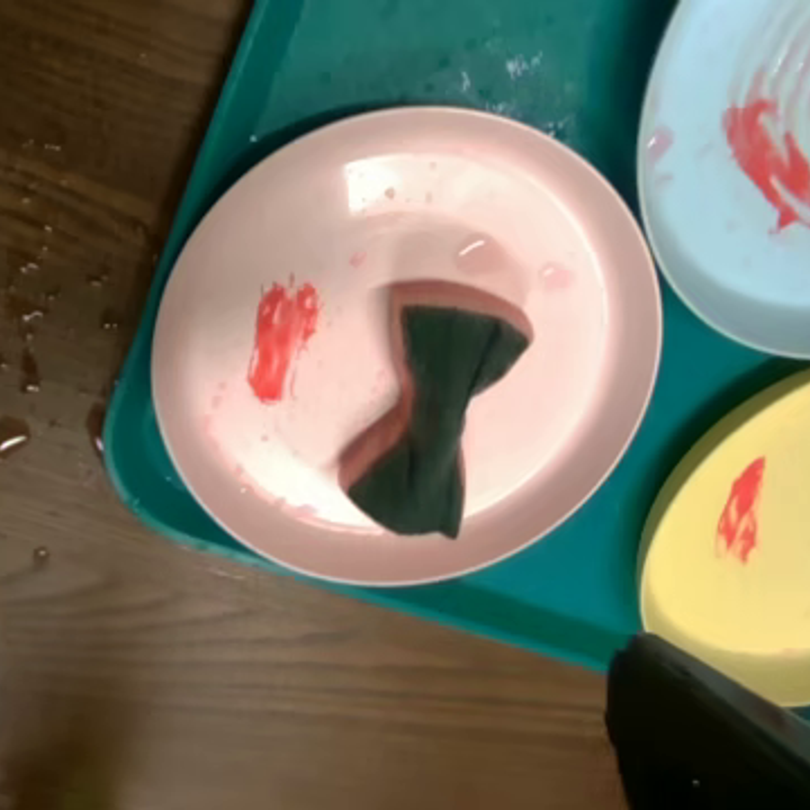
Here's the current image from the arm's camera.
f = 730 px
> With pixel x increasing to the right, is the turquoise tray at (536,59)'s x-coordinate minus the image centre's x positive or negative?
positive
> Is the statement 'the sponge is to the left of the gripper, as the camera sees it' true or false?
false
